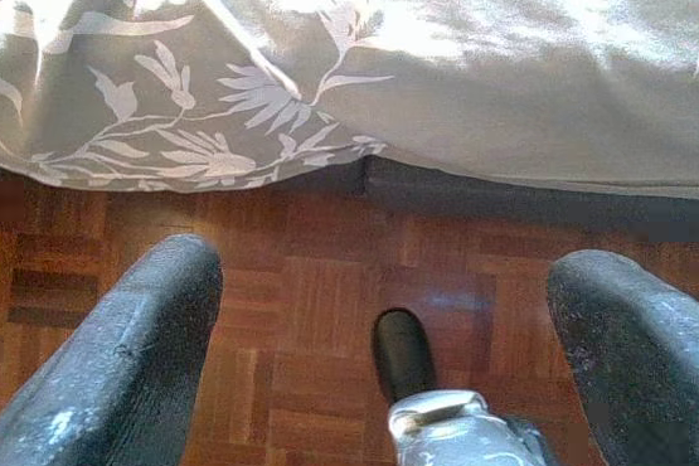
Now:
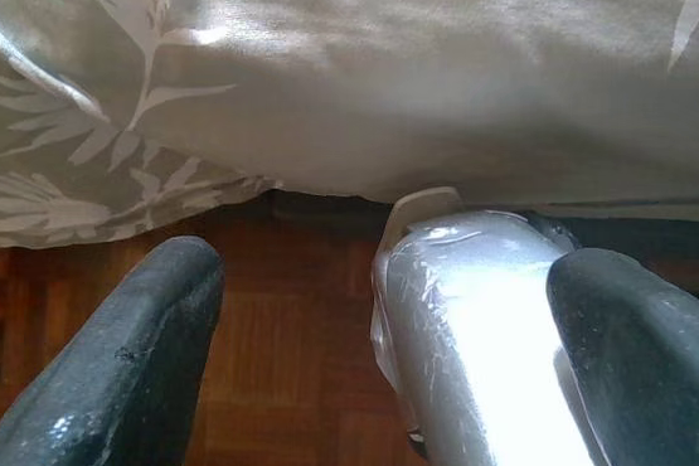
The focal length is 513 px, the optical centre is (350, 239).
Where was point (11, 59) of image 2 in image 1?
[251, 53]
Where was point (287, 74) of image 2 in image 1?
[435, 70]
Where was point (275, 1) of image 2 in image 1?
[435, 21]
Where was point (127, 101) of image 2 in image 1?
[315, 84]
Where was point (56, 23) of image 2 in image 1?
[285, 30]
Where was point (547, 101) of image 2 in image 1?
[609, 94]
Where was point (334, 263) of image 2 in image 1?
[390, 235]
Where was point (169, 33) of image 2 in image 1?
[362, 39]
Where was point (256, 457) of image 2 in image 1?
[314, 401]
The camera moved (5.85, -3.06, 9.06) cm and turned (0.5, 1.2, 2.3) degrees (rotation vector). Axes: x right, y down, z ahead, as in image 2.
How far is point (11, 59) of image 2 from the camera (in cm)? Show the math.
In image 1: (251, 53)
Lens distortion: small
With the camera's turn undone = (251, 53) rotated by (-0.5, -1.2, -2.3) degrees = (233, 62)
Shift in x = 233 − 11 = 222 px
Pixels from centre = 233 − 350 = -117 px
Depth = (focal length × move right − pixels from centre × move ahead) / shift = (513 × 5.85 − (-117) × 9.06) / 222 = (3001.05 − (-1060.02)) / 222 = 4061.07 / 222 = 18.3 cm
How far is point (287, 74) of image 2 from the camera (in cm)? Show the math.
In image 1: (435, 70)
Lens distortion: small
With the camera's turn undone = (435, 70) rotated by (-0.5, -1.2, -2.3) degrees = (417, 72)
Shift in x = 417 − 287 = 130 px
Pixels from centre = 417 − 350 = 67 px
Depth = (focal length × move right − pixels from centre × move ahead) / shift = (513 × 5.85 − 67 × 9.06) / 130 = (3001.05 − 607.02) / 130 = 2394.03 / 130 = 18.4 cm
